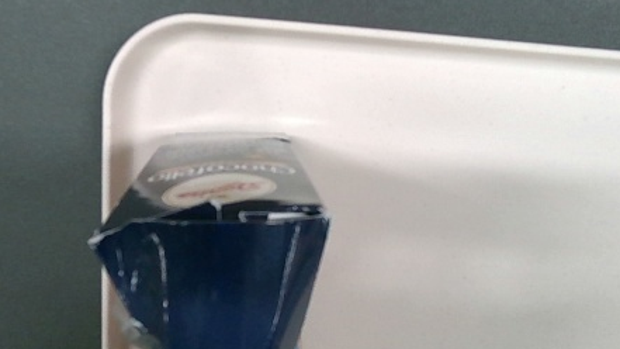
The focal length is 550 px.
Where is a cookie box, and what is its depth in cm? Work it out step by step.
Pixel: (220, 306)
Edge pixels: (135, 344), (316, 273)
Apparent span = sqrt((316 - 135)^2 + (344 - 273)^2) = 194 px
Real span: about 3.7 cm
Depth = focal length * real span / apparent span = 550 * 3.7 / 194 = 10.5 cm
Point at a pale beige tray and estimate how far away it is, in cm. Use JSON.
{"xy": [494, 263], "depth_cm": 21.8}
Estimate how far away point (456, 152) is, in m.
0.208
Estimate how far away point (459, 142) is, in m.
0.207
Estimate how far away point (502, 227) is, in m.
0.215
